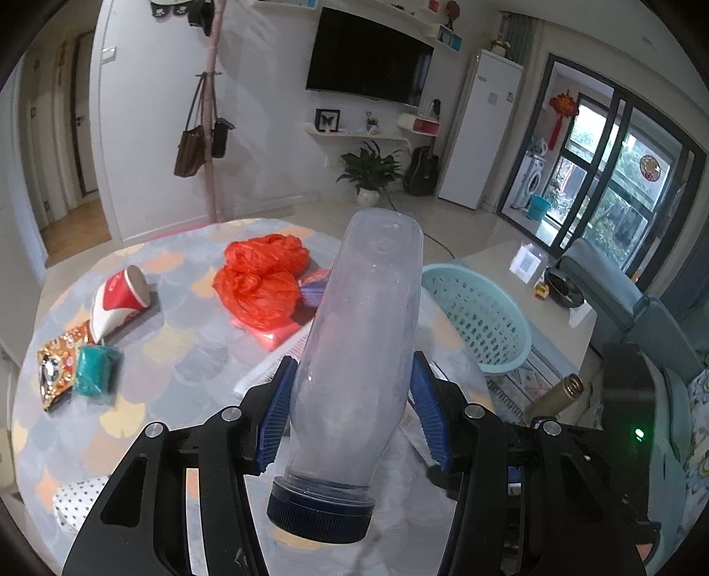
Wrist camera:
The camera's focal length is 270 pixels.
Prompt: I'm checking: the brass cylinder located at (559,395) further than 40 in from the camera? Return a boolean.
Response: False

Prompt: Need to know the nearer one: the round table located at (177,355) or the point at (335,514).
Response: The point at (335,514).

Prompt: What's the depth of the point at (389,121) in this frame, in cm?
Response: 191.7 cm.

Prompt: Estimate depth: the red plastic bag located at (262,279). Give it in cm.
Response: 25.3 cm.

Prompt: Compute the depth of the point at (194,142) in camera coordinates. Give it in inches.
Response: 38.9 in.

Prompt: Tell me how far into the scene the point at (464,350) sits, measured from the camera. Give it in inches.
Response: 11.2 in.

